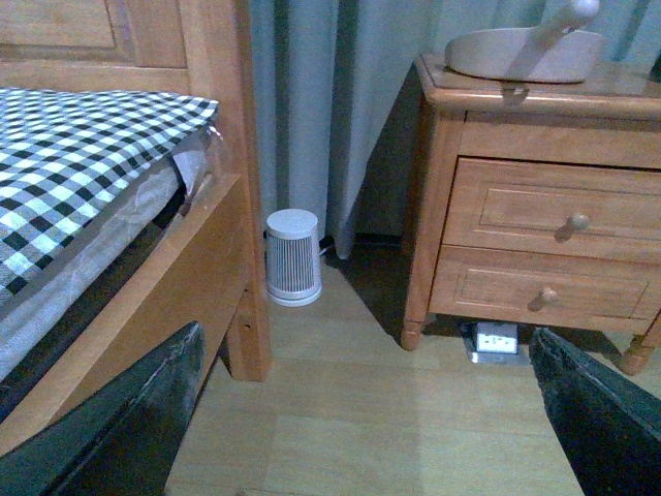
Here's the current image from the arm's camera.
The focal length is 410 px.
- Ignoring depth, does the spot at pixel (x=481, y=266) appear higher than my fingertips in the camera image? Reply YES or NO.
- YES
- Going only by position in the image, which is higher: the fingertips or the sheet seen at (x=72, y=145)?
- the sheet seen at (x=72, y=145)
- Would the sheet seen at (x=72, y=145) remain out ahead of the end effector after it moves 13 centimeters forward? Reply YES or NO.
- YES
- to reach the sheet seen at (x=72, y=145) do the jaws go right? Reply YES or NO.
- NO
